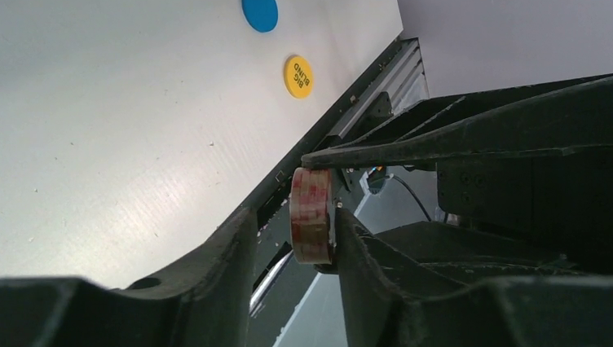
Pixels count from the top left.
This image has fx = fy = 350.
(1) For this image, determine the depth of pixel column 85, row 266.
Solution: approximately 0.245 m
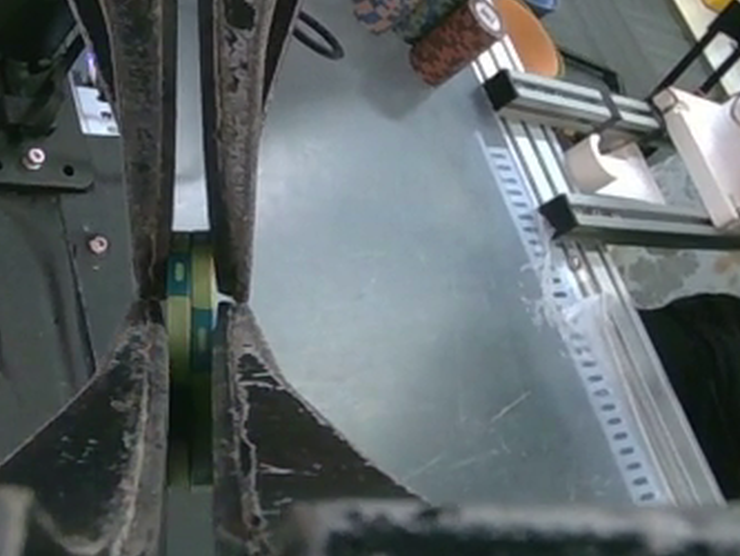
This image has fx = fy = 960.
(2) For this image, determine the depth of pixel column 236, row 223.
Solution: approximately 0.135 m
